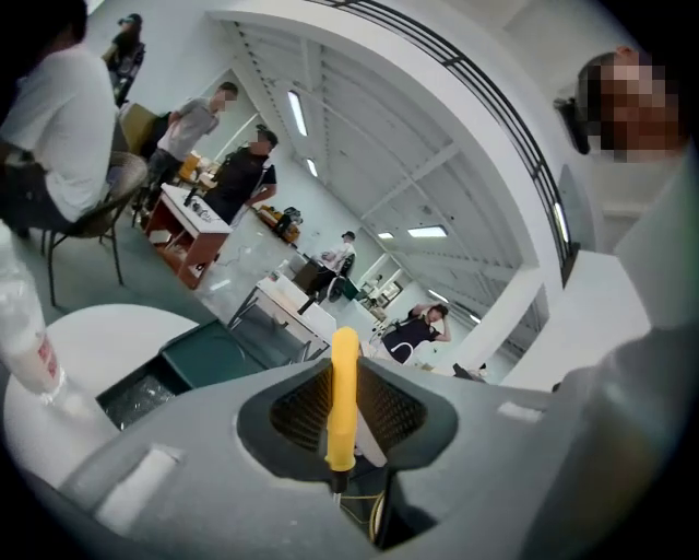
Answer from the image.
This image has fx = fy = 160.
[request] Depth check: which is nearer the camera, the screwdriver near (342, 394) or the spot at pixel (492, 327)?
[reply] The screwdriver near (342, 394)
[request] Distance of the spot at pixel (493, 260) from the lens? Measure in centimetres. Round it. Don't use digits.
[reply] Two hundred fifteen centimetres
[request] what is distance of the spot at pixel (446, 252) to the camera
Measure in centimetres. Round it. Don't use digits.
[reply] Three hundred thirty-one centimetres
